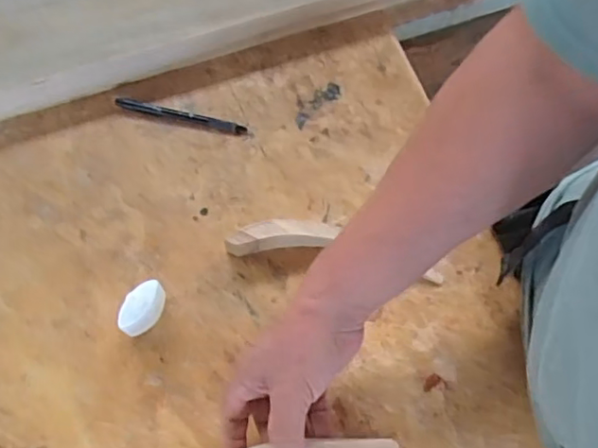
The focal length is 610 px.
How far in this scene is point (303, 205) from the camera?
0.611m

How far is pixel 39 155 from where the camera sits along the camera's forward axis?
61.5cm

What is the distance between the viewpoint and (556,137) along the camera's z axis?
1.186ft

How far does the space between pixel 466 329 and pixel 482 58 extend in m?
0.290

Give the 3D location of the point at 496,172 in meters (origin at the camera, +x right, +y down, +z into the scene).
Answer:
(0.118, -0.031, 0.372)

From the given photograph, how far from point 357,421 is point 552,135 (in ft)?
1.010

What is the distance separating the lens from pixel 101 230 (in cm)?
58.7

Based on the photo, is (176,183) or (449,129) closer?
(449,129)

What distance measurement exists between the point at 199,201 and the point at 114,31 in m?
0.199

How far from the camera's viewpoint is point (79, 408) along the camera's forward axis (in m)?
0.535

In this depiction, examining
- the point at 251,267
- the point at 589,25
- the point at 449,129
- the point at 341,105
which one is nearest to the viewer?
the point at 589,25

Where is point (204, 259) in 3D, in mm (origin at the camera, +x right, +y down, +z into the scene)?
(-91, 34, 582)

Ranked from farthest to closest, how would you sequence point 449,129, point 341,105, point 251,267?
1. point 341,105
2. point 251,267
3. point 449,129

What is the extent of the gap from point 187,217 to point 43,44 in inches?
9.22

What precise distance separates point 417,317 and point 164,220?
262mm

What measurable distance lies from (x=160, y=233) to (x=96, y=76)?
183mm

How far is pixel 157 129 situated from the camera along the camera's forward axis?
2.055ft

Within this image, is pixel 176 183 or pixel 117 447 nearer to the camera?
pixel 117 447

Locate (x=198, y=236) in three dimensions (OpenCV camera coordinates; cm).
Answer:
(-9.9, 1.3, 59.0)

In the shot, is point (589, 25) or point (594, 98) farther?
point (594, 98)

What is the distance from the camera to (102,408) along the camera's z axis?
535 millimetres

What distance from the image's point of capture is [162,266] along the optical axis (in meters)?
0.580

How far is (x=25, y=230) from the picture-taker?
1.920 feet
